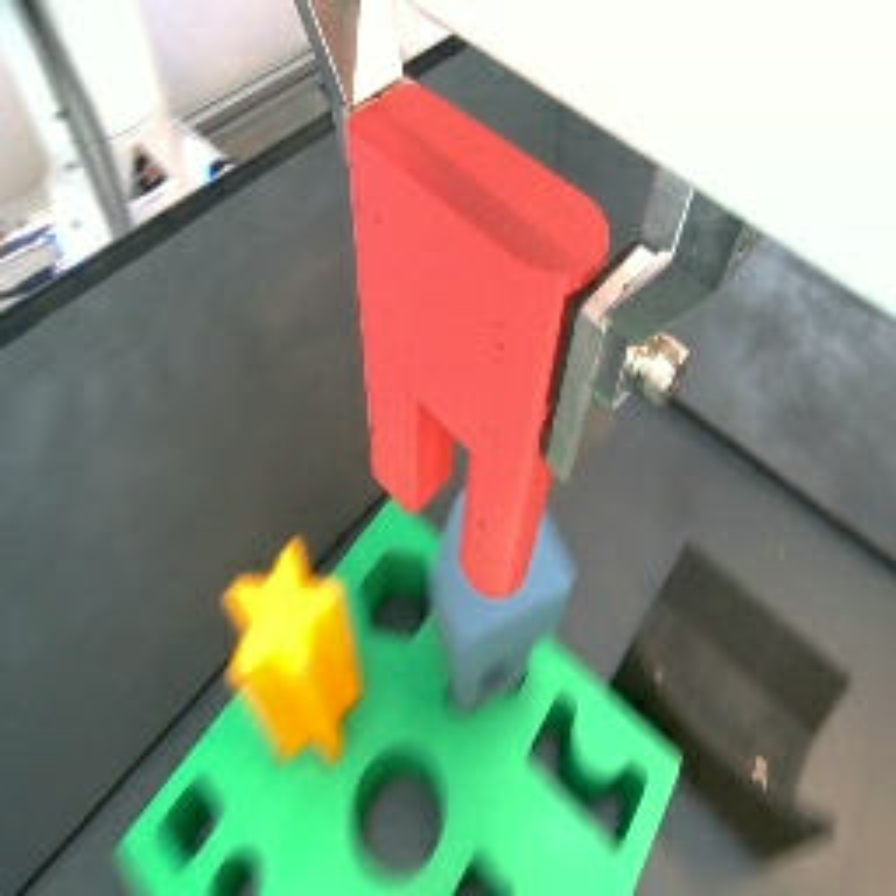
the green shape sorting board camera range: 359 mm
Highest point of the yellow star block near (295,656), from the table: 149 mm
